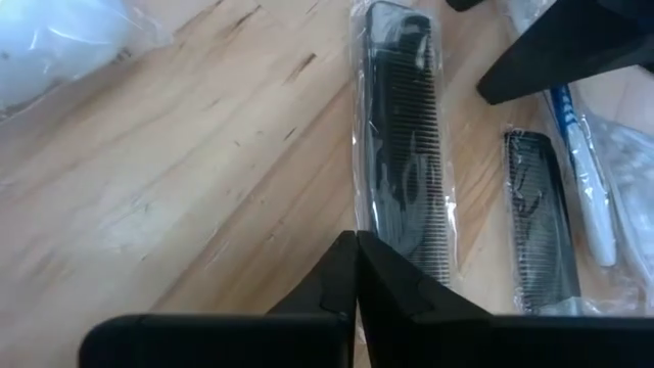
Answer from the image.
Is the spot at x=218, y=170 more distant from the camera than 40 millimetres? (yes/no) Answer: Yes
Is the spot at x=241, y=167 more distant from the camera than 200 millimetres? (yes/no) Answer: No
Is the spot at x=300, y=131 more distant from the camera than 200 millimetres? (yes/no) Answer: No
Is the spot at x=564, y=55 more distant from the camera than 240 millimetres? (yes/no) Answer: No
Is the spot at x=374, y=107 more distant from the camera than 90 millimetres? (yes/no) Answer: Yes
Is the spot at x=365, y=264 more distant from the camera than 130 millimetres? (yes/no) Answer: No
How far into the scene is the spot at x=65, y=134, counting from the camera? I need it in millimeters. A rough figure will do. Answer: 87 millimetres
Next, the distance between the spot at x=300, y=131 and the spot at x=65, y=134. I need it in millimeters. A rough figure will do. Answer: 65 millimetres
